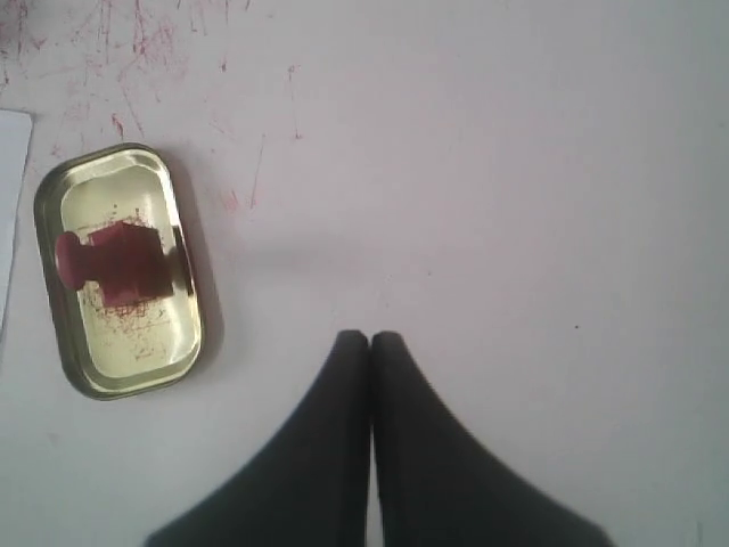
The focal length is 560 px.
<question>What is the maximum extent of the lid at pixel <124, 358>? No need to be exact.</question>
<answer>5 in</answer>
<question>Can you measure the lid at pixel <124, 358> to the stamp at pixel <113, 260>? No need to be exact.</question>
<answer>2 in</answer>
<question>Need depth of the stamp at pixel <113, 260> from the camera. No need to be exact.</question>
<answer>11 in</answer>
